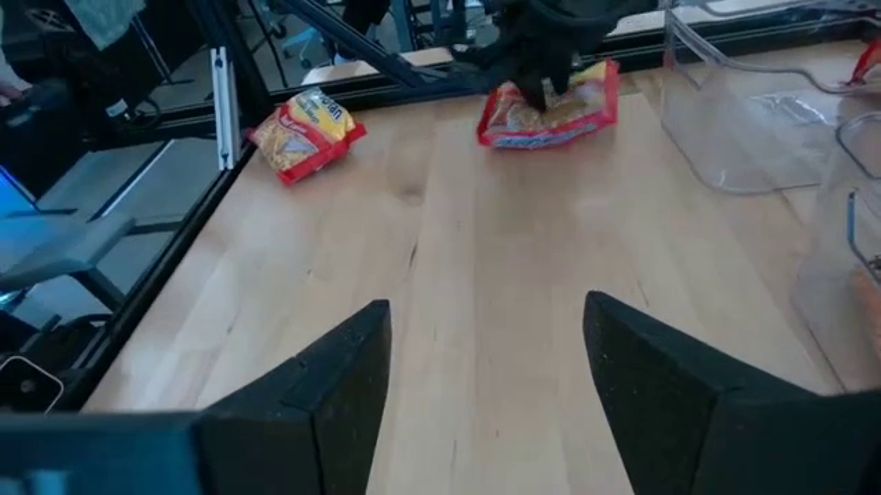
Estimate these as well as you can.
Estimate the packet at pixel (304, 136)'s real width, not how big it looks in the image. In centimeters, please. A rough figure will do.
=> Best guess: 10 centimetres.
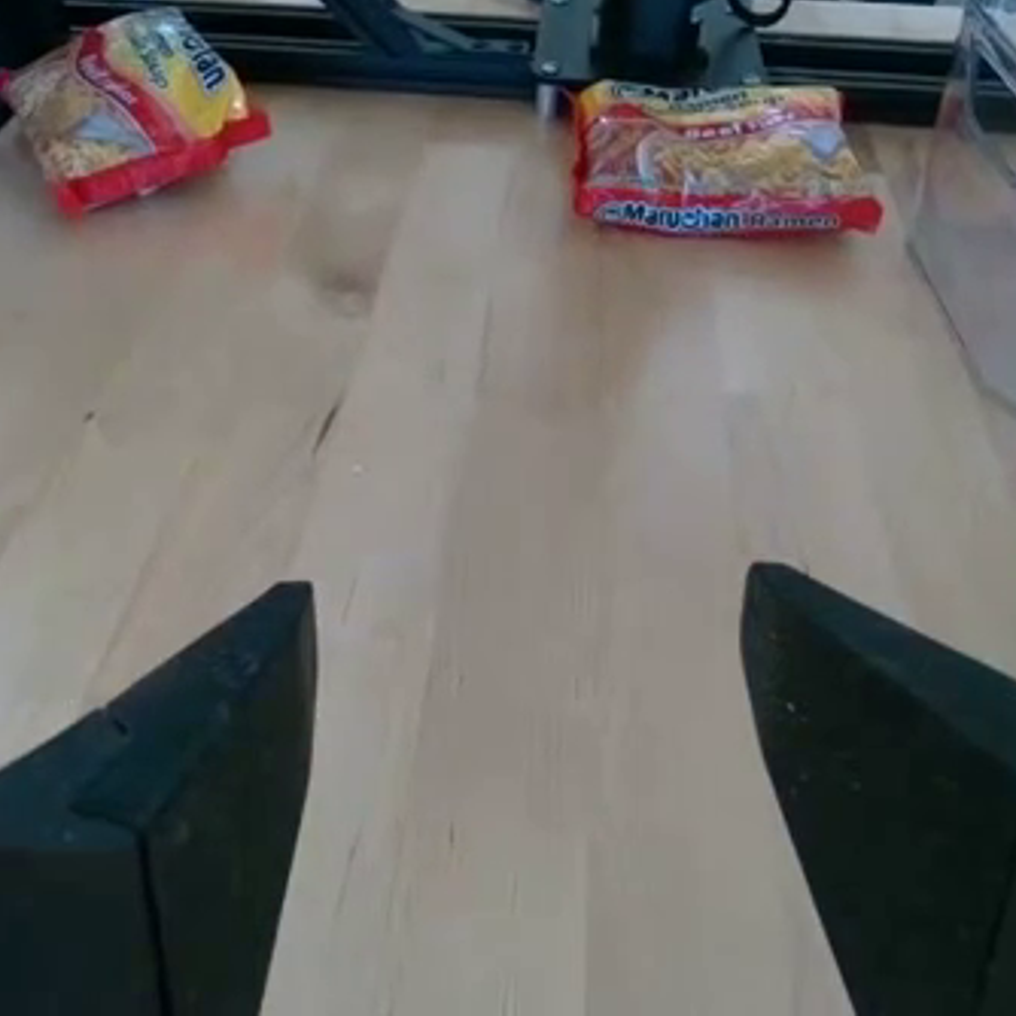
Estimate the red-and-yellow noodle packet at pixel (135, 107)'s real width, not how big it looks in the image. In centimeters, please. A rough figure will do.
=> Best guess: 10 centimetres.
